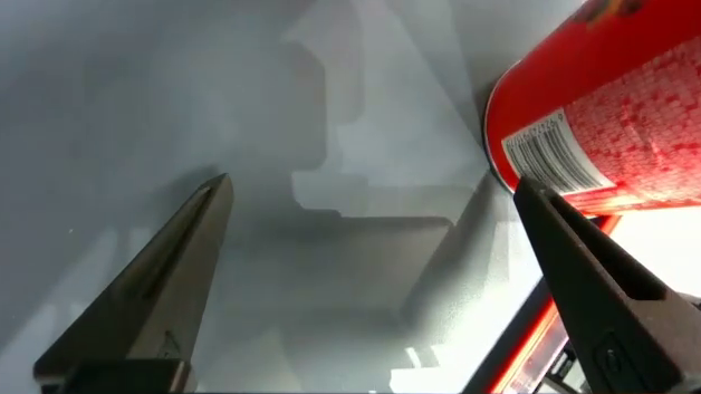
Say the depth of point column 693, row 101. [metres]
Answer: 0.072
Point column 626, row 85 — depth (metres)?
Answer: 0.082
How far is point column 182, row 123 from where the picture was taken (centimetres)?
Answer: 13.7
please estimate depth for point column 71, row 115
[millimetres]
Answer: 135
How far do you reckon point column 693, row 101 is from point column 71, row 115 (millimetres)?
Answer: 184
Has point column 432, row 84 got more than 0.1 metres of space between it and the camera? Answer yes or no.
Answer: yes
